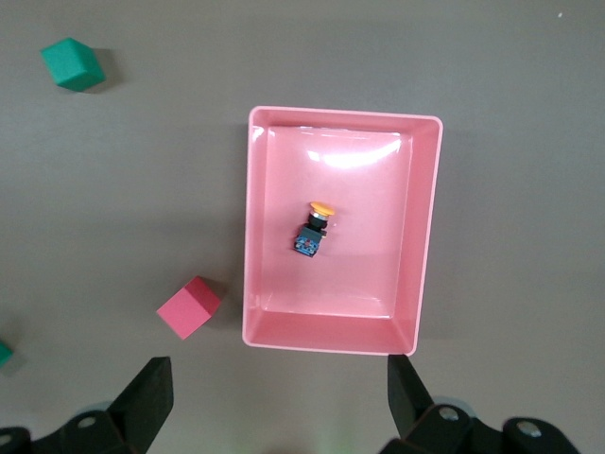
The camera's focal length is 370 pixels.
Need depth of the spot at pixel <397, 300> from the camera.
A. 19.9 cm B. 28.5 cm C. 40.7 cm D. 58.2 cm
D.
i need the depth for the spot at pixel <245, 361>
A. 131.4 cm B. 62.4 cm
B.
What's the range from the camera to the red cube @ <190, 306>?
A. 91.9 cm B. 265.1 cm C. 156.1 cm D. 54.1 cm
D.
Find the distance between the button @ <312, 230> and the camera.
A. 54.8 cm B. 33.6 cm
A.
